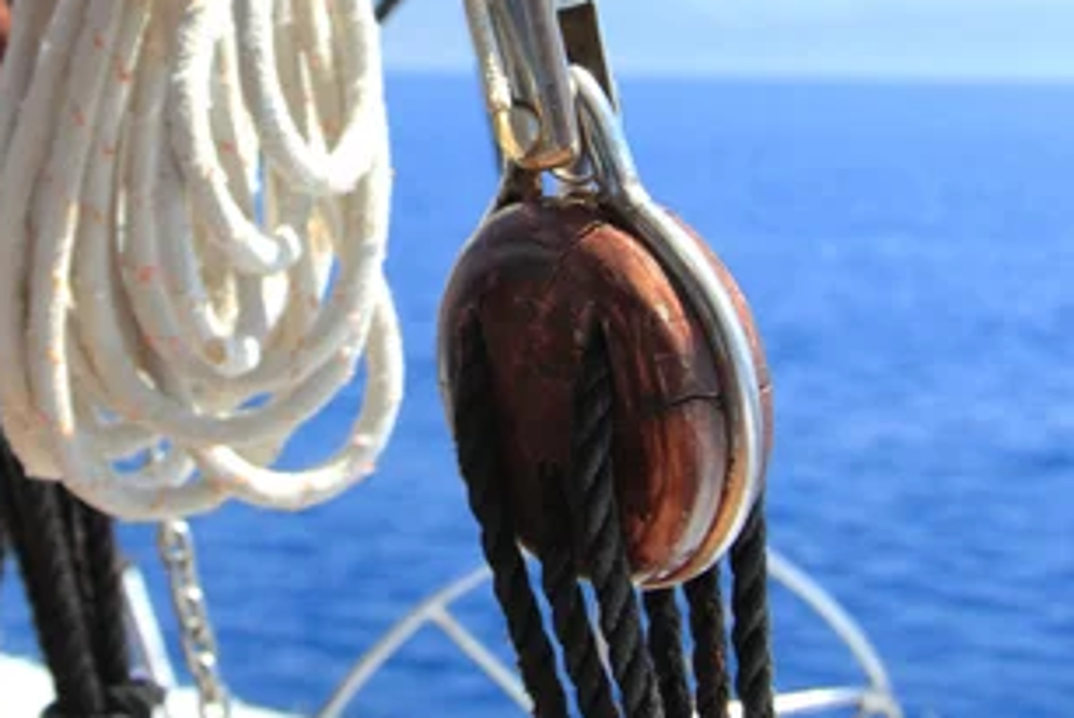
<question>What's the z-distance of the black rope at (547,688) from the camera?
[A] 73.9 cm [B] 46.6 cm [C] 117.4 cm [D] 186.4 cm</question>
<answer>C</answer>
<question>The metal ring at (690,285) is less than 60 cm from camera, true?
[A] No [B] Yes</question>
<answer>A</answer>
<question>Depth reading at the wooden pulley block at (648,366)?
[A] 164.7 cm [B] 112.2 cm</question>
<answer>B</answer>
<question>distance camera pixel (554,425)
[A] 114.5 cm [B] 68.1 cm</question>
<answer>A</answer>
